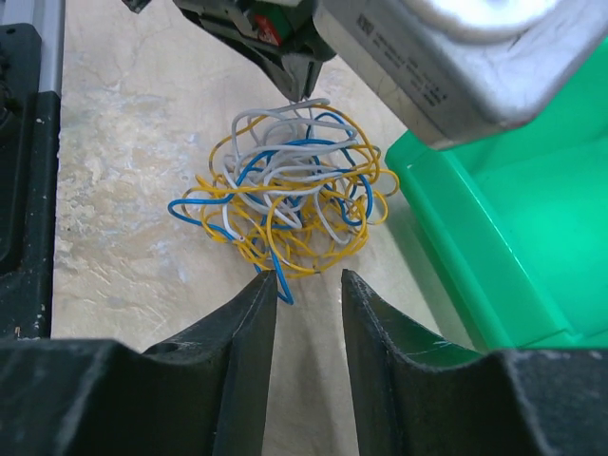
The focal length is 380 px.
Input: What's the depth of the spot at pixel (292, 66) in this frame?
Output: 6.0 inches.
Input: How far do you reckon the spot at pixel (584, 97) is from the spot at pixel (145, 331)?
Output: 9.4 inches.
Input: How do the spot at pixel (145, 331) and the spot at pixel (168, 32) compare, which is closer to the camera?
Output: The spot at pixel (145, 331).
